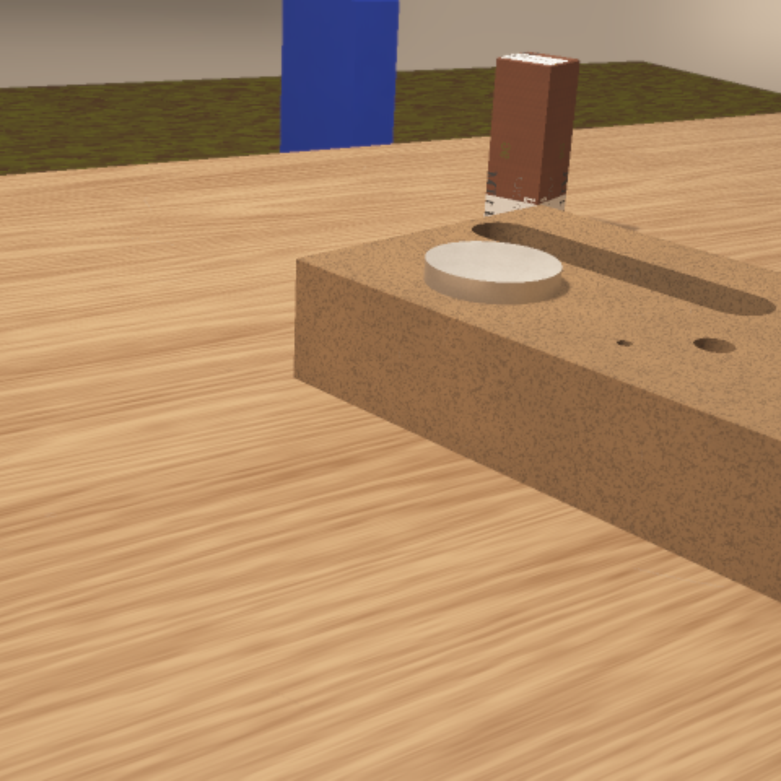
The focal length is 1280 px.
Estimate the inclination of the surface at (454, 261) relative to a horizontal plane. ~0 deg.
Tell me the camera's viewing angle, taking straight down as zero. ~67 deg.
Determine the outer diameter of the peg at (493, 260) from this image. ~5 cm.
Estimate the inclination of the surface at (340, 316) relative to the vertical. ~0 deg.
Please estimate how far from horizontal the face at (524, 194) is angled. ~90 deg.
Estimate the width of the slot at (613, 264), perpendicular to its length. ~3 cm.
